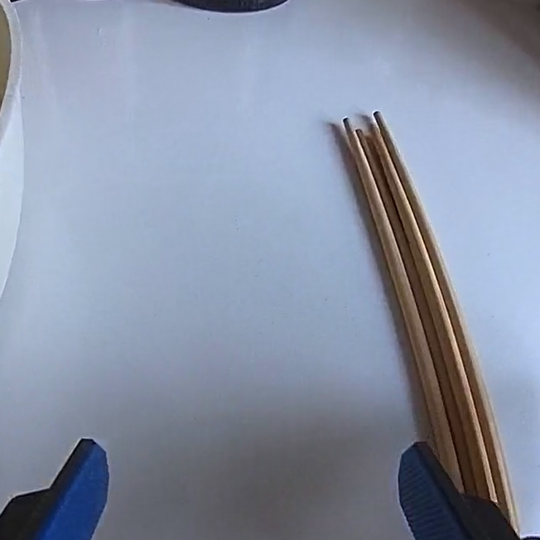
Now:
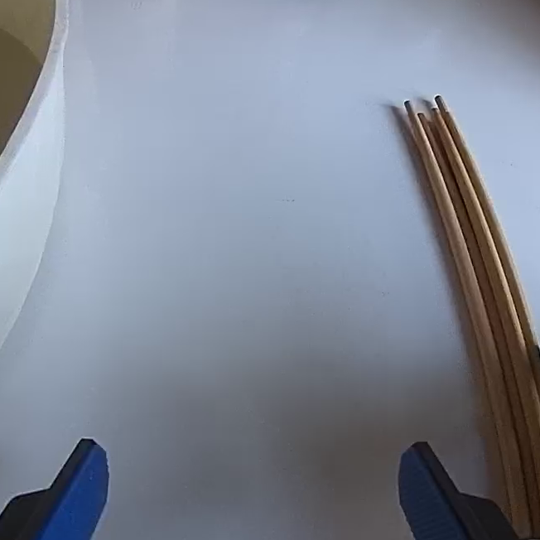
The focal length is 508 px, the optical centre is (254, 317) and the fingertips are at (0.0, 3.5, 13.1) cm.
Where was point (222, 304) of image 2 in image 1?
[177, 319]
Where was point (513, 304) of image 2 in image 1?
[448, 318]
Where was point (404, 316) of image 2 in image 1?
[343, 329]
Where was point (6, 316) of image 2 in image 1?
out of view
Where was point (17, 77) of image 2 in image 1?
out of view
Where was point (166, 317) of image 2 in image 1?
[126, 332]
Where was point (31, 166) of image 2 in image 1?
out of view
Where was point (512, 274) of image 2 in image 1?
[446, 286]
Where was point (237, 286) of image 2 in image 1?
[189, 302]
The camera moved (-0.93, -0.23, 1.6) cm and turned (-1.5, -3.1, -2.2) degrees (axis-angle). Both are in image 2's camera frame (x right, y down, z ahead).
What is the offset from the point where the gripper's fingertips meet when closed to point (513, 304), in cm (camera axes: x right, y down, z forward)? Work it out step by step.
In image 1: (448, 318)
Lens distortion: too large to triangulate
Estimated depth: about 19.1 cm
Right of the camera: about 10.7 cm
Down from the camera: about -0.5 cm
Offset = (right, down, depth) - fingertips = (10.7, -0.5, 19.1) - (0.0, 3.5, 13.1) = (10.7, -4.0, 6.0) cm
Would closing now pinch that exact spot? no
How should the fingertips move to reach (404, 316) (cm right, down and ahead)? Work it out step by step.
In image 1: (343, 329)
Lens distortion: too large to triangulate
Estimated depth: about 19.2 cm
Right of the camera: about 5.9 cm
Down from the camera: about 0.0 cm
Offset = (right, down, depth) - fingertips = (5.9, 0.0, 19.2) - (0.0, 3.5, 13.1) = (5.9, -3.5, 6.1) cm
Would closing now pinch that exact spot? no
